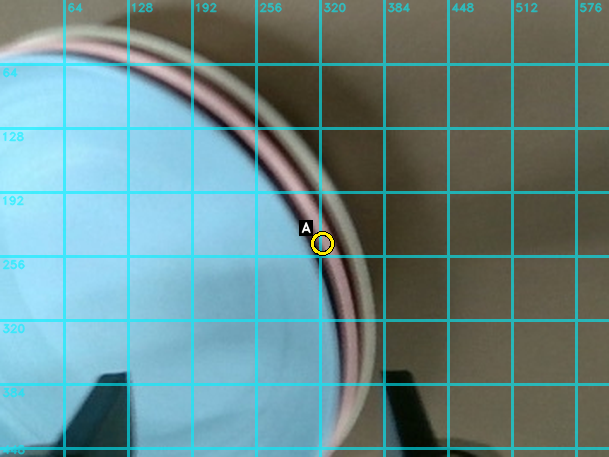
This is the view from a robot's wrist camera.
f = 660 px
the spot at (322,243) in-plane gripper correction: Right: 0.7 inches and up: 1.1 inches.
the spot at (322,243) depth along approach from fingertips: 1.9 inches.
